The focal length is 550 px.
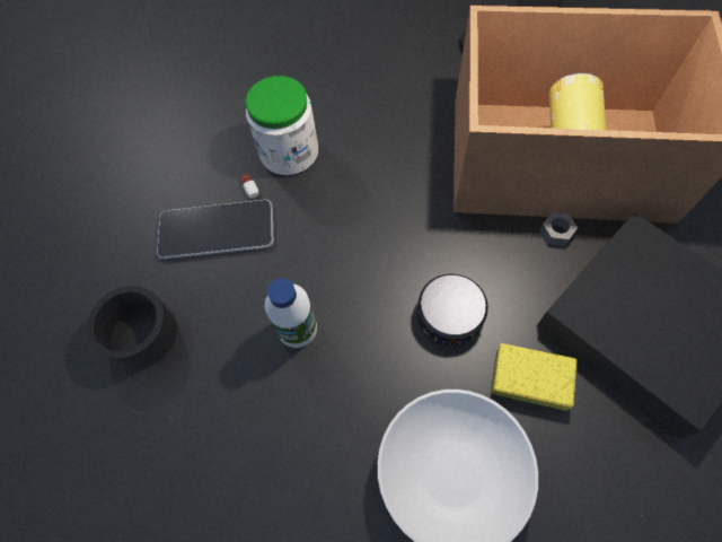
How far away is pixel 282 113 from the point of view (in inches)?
27.90

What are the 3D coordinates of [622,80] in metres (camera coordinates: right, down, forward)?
(0.367, -0.267, 0.777)

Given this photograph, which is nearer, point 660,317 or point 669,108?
point 660,317

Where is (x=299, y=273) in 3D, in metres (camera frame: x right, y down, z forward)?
(-0.082, 0.004, 0.737)

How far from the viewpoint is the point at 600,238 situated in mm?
740

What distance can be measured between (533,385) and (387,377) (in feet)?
0.554

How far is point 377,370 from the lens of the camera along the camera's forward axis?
0.676 metres

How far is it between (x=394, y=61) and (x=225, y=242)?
40.7cm

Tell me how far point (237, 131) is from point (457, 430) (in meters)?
0.539

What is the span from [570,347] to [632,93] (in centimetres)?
39.6

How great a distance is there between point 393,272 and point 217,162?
0.317 m

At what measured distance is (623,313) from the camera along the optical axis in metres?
0.643

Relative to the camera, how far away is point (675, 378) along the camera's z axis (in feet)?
1.996

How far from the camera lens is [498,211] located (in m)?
0.757

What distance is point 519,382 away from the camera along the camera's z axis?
635 millimetres

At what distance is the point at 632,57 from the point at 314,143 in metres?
0.443

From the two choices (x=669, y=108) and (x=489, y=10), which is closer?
(x=489, y=10)

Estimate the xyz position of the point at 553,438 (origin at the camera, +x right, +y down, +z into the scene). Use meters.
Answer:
(0.220, 0.191, 0.633)

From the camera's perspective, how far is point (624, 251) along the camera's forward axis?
0.677m

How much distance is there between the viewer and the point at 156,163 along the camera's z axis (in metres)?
0.826

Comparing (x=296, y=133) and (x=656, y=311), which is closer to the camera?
(x=656, y=311)

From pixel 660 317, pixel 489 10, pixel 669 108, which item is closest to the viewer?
pixel 660 317

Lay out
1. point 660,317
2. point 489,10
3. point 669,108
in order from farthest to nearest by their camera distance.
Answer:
point 669,108
point 489,10
point 660,317
